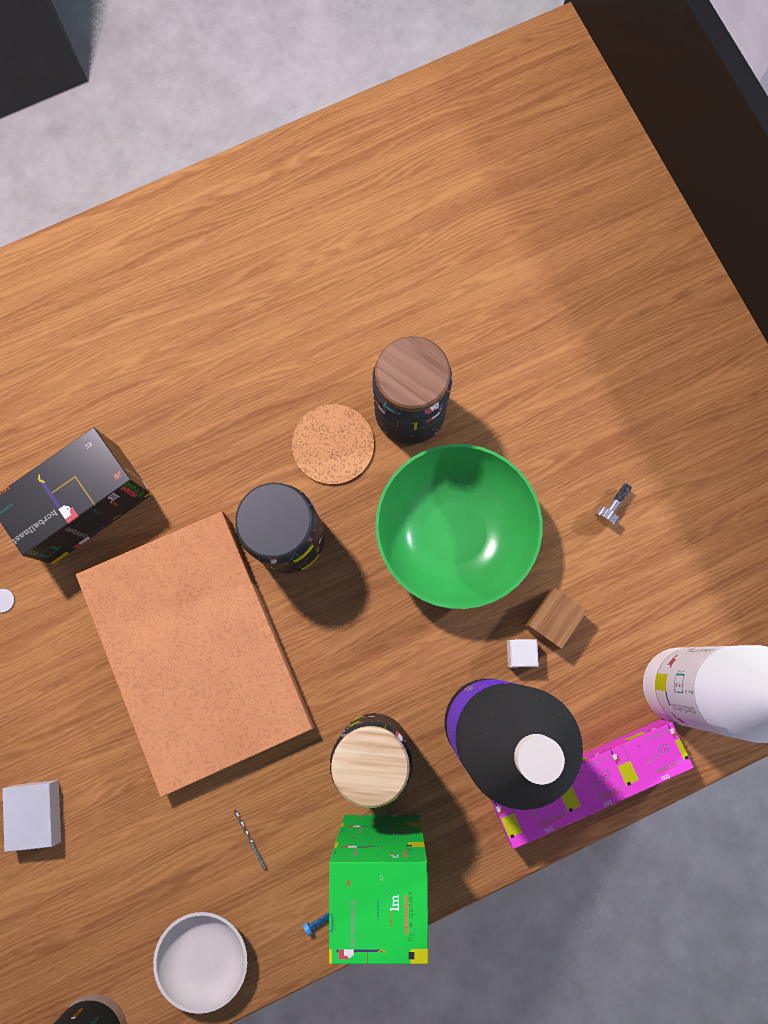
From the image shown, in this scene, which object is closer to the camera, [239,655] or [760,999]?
[239,655]

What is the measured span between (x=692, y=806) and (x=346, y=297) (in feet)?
3.79

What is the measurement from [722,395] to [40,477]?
2.312 ft

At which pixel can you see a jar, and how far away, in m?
(371,761), 0.710 m

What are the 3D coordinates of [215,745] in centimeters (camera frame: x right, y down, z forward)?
(-16.5, 22.8, 83.0)

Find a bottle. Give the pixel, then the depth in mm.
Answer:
(514, 742), 573 mm

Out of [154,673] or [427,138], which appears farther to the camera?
[427,138]

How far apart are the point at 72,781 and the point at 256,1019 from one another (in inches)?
35.58

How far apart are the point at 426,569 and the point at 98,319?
450 millimetres

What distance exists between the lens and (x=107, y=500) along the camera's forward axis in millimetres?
829

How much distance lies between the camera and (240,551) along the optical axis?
877mm

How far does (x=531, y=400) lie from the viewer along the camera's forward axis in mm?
909

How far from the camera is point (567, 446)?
0.90 m

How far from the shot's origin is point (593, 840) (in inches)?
32.79

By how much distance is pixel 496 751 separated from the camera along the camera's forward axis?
58.7 centimetres

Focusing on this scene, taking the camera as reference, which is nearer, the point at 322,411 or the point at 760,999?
the point at 322,411

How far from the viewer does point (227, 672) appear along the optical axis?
2.761ft

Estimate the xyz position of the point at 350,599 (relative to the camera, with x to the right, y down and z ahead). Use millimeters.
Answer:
(-34, 90, 875)

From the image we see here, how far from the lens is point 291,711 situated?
0.83 meters
